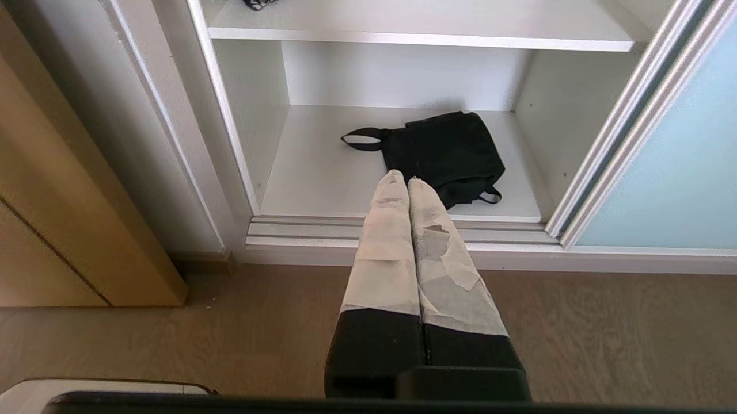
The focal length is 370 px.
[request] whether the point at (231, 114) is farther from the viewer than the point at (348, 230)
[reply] No
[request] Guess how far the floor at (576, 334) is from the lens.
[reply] 77.2 centimetres
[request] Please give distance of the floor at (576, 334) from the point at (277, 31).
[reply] 81.5 centimetres
